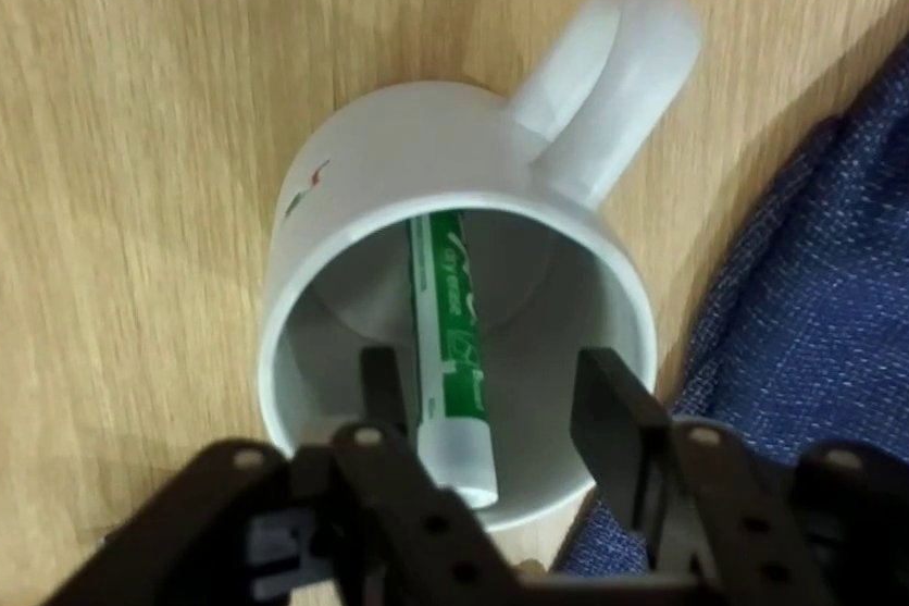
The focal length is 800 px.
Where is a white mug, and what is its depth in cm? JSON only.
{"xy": [432, 146], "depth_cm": 17.8}
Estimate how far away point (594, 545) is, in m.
0.30
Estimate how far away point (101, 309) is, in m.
0.27
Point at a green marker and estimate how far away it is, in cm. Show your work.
Position in the image: (450, 434)
Edges: (418, 365), (479, 357)
Span in the image = √((479 − 418)² + (365 − 357)²) = 62 px
Real span ≈ 1.3 cm
Depth = focal length × real span ÷ span in the image = 800 × 1.3 ÷ 62 = 16.8 cm
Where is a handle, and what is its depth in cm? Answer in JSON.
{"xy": [596, 94], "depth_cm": 16.7}
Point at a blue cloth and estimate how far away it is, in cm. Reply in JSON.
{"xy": [861, 336], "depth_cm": 26.7}
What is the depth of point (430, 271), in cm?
18.9
